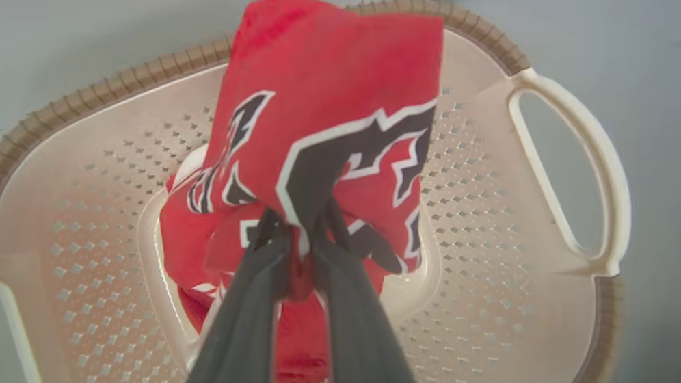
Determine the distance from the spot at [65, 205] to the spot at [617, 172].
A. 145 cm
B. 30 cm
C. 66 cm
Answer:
B. 30 cm
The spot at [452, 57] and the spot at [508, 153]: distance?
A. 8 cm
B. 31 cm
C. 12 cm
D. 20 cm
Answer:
A. 8 cm
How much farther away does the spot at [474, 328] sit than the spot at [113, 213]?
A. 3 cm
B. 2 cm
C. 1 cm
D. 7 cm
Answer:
D. 7 cm
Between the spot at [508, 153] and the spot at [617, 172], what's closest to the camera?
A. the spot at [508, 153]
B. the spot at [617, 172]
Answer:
B. the spot at [617, 172]
